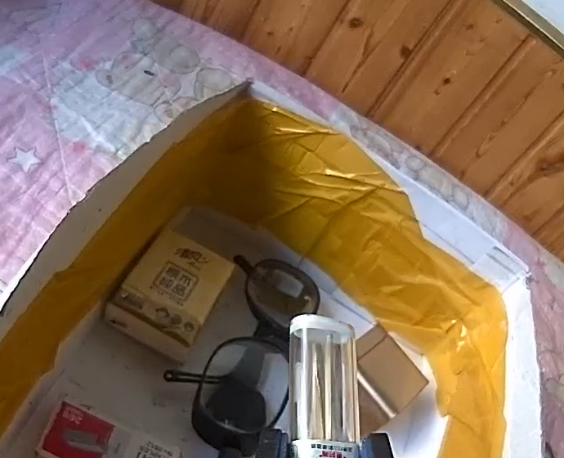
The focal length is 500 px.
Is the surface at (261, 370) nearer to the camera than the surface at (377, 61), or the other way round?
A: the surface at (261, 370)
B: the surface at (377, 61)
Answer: A
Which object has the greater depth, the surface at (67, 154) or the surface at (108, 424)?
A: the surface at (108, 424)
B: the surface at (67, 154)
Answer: B
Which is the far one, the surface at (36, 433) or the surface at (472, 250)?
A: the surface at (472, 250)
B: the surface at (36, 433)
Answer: A
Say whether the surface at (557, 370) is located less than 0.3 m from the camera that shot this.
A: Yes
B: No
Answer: B
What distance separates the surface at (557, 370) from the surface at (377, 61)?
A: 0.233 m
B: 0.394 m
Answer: B
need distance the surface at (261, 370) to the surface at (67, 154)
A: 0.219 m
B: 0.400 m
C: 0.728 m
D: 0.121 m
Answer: A
